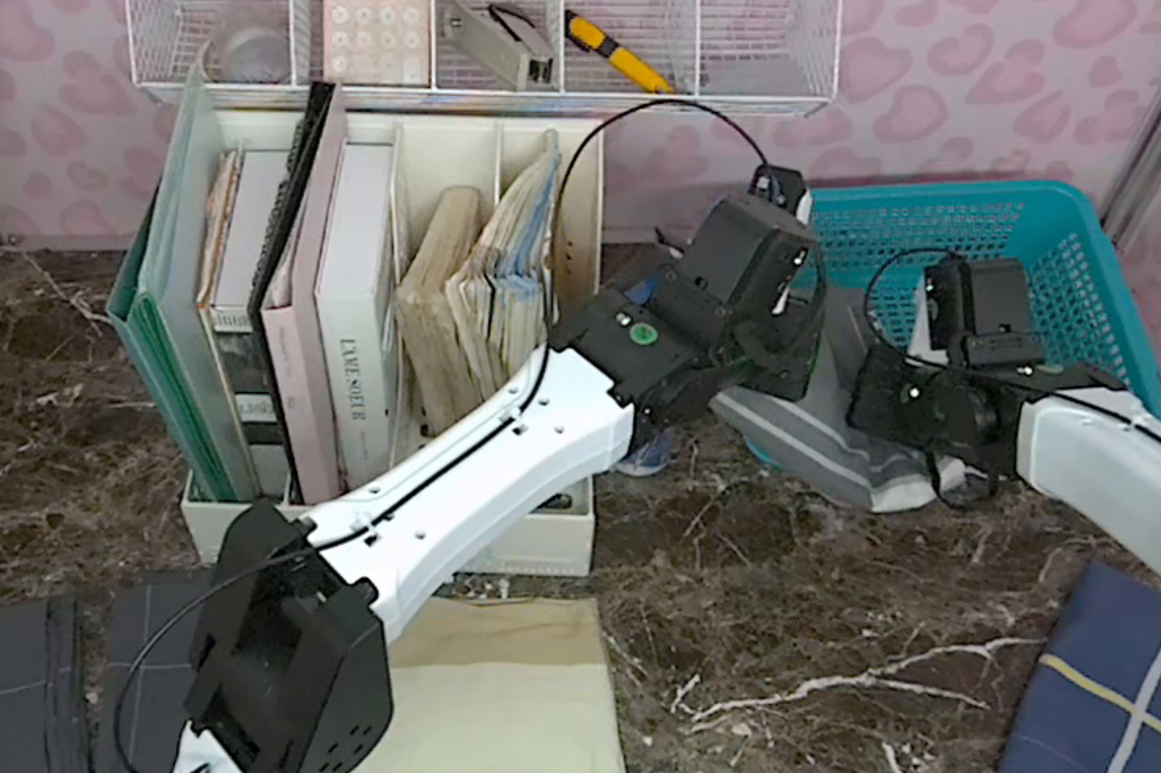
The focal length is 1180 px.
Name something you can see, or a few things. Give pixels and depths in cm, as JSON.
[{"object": "pink calculator", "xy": [378, 25], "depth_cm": 96.6}, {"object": "yellow utility knife", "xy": [627, 62], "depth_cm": 99.6}, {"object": "clear tape roll", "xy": [259, 59], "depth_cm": 100.0}, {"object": "green folder", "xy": [155, 314], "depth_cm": 77.2}, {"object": "grey stapler", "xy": [497, 32], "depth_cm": 100.9}]
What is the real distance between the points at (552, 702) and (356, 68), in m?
0.532
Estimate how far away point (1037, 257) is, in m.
1.109
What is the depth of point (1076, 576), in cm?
97.8
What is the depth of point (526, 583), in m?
0.980
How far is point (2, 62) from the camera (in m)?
1.113
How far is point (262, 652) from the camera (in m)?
0.579
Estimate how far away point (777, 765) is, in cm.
88.0
